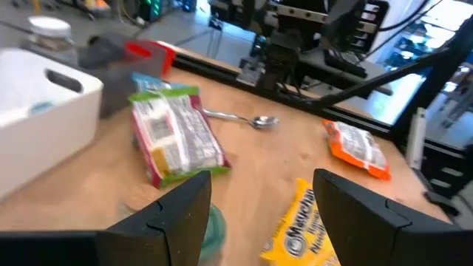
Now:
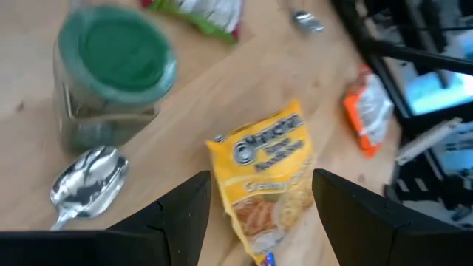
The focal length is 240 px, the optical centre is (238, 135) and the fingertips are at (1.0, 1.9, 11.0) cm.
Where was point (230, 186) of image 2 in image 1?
out of view
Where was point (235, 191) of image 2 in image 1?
out of view
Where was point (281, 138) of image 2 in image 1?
[311, 214]
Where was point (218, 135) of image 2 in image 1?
[265, 244]
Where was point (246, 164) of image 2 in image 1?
[302, 252]
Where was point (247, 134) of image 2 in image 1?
[286, 228]
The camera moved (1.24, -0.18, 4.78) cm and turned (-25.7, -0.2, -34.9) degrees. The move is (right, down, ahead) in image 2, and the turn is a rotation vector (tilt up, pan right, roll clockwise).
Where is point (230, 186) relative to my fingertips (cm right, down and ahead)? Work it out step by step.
Match in image 1: out of view, so can't triangulate
Depth by eye ≈ 20.6 cm
Right of the camera = (x − centre x) × depth / focal length = (230 − 238) × 20.6 / 240 = -0.7 cm
Down from the camera = (y − centre y) × depth / focal length = (186 − 135) × 20.6 / 240 = 4.4 cm
Offset = (right, down, depth) − fingertips = (-0.7, 4.4, 20.6) − (1.0, 1.9, 11.0) = (-1.7, 2.5, 9.6) cm
Between the fingers? no
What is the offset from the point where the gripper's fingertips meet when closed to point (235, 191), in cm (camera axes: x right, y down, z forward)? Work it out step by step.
Match in image 1: out of view, so can't triangulate
Depth by eye ≈ 20.8 cm
Right of the camera = (x − centre x) × depth / focal length = (235 − 238) × 20.8 / 240 = -0.3 cm
Down from the camera = (y − centre y) × depth / focal length = (191 − 135) × 20.8 / 240 = 4.9 cm
Offset = (right, down, depth) − fingertips = (-0.3, 4.9, 20.8) − (1.0, 1.9, 11.0) = (-1.3, 3.0, 9.8) cm
Between the fingers? no
